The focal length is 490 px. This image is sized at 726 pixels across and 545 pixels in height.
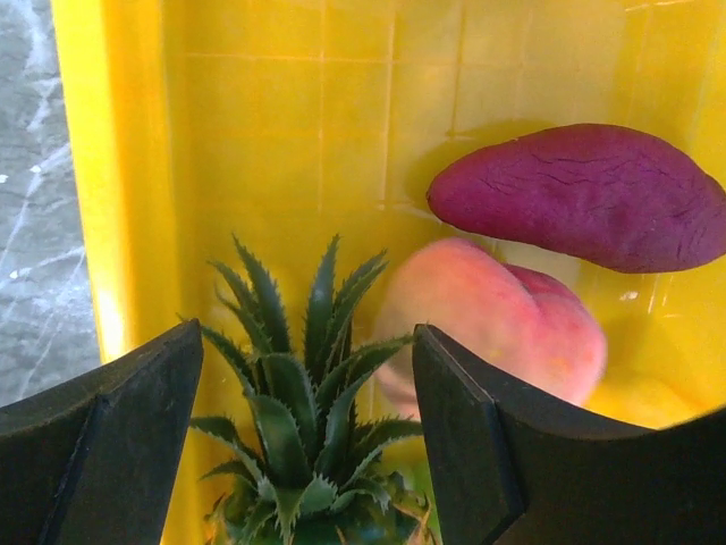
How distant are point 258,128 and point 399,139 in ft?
0.181

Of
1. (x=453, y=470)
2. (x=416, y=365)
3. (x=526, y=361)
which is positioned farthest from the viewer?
(x=526, y=361)

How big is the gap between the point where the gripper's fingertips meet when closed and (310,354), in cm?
1.8

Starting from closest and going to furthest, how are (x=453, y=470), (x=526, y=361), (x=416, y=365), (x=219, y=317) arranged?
(x=453, y=470)
(x=416, y=365)
(x=526, y=361)
(x=219, y=317)

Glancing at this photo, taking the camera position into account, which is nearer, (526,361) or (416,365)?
(416,365)

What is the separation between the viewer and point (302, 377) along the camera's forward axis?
0.490 feet

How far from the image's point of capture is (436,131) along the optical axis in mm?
197

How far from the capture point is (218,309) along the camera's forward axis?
0.658 ft

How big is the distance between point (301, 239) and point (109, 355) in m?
0.088

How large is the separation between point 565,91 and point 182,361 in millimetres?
179

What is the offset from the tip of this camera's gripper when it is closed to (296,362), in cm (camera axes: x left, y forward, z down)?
(0.3, 0.0, 0.9)

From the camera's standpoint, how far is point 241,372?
0.154 m

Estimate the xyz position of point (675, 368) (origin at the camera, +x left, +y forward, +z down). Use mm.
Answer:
(-142, 233, 44)

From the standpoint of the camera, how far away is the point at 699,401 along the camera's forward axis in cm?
22.3

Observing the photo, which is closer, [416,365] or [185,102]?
[416,365]

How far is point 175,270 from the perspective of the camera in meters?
0.181

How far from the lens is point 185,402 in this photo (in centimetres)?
12.7

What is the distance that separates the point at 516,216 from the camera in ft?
0.584

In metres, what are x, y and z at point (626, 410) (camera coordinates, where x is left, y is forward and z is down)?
(-0.109, 0.212, 0.057)

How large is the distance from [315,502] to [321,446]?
18 mm

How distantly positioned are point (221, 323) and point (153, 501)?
10.4 cm

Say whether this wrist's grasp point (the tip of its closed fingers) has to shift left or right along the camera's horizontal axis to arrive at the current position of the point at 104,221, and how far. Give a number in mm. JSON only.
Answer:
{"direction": "left", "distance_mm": 51}

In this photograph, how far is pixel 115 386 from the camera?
8.8cm

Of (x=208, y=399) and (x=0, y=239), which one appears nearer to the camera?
(x=0, y=239)

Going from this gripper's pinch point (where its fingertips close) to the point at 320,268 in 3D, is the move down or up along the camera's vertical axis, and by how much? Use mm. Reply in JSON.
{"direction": "up", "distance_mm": 19}

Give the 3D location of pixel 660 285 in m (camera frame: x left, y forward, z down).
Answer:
(-0.137, 0.236, 0.006)

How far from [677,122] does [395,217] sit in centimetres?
12.9
